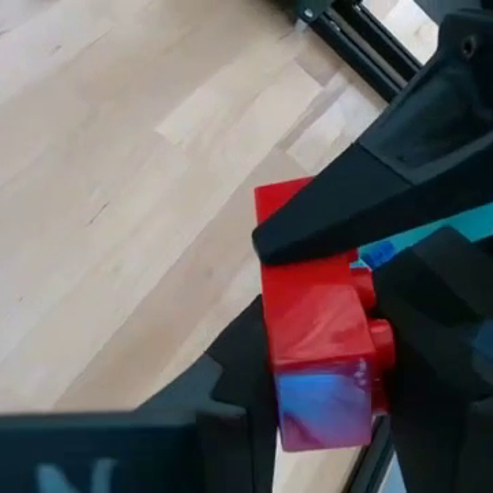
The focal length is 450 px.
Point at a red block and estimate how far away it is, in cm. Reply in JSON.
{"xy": [330, 347], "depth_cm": 8.3}
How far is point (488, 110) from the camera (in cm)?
11.5
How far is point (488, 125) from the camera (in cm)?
11.3
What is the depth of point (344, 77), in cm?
53.8
